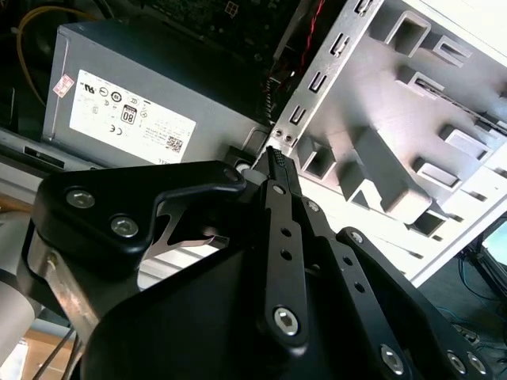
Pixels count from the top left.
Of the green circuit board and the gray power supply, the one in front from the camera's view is the gray power supply.
